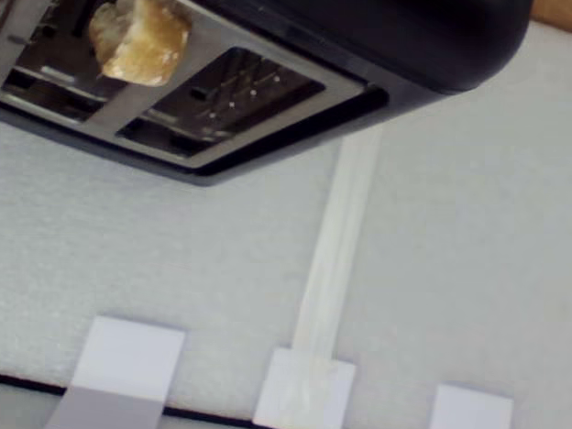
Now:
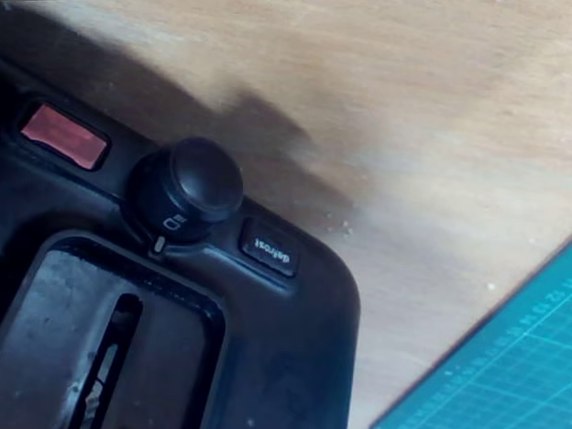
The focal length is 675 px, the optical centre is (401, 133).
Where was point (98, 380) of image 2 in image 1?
out of view
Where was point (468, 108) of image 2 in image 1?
out of view
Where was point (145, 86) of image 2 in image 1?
out of view
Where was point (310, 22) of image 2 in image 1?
out of view
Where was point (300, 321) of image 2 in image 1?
out of view
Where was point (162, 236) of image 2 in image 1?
out of view
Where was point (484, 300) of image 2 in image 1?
out of view
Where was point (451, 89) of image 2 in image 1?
out of view
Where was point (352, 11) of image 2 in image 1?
out of view
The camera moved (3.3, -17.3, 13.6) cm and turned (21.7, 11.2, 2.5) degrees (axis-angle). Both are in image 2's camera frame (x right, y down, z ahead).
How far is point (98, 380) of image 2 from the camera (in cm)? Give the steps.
In image 1: out of view, so can't triangulate
Depth ~ 22.2 cm
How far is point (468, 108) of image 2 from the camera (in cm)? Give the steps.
In image 1: out of view, so can't triangulate
Depth ~ 29.9 cm
